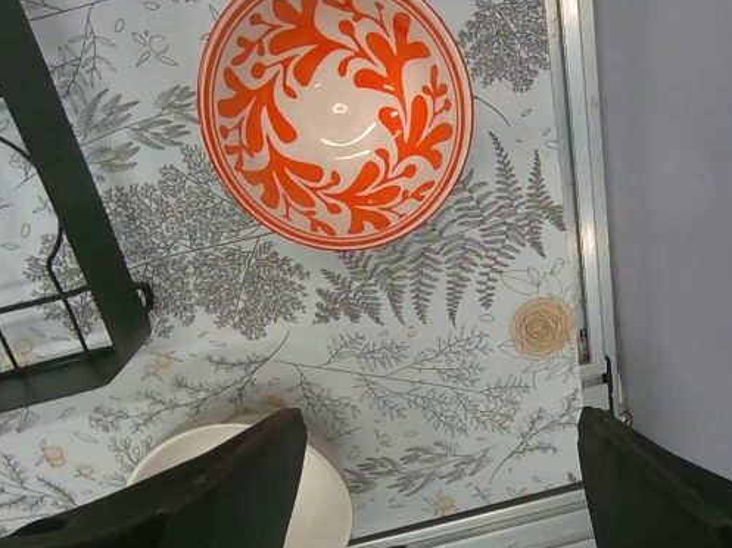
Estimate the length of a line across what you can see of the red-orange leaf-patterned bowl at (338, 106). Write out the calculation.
Actual size ≈ 11.3 cm
Edge pixels: (201, 117), (472, 117)
Size in pixels = 472 - 201 = 271 px
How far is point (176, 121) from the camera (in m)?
0.286
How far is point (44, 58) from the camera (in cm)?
26.7
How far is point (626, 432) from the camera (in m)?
0.119
